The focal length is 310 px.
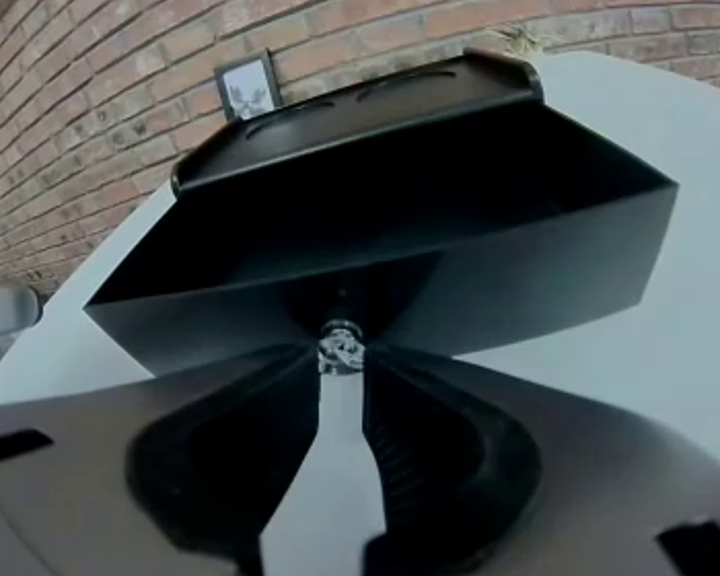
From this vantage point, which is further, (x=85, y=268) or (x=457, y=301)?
(x=85, y=268)

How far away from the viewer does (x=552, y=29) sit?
1.191ft

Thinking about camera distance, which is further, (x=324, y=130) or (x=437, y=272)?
(x=324, y=130)

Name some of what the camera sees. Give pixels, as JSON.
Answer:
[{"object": "small shiny round knob", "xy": [342, 346]}]

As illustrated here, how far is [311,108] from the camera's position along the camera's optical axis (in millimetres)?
218

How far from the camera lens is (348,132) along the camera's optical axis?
0.159m

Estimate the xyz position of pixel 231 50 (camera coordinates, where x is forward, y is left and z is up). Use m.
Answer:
(0.406, 0.229, 0.400)

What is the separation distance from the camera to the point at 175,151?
54.9cm

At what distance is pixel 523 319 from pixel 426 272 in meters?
0.056

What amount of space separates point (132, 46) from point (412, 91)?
0.602 meters

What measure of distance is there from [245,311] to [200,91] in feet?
1.825

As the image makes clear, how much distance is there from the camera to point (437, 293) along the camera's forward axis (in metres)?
0.124

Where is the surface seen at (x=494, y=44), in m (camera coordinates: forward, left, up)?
(0.392, -0.239, 0.395)

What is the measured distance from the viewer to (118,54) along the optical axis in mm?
392

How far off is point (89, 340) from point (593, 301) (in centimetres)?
33.4

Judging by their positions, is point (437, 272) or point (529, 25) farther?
point (529, 25)

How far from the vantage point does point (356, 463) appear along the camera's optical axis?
11.7 centimetres

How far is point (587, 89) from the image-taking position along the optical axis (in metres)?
0.268
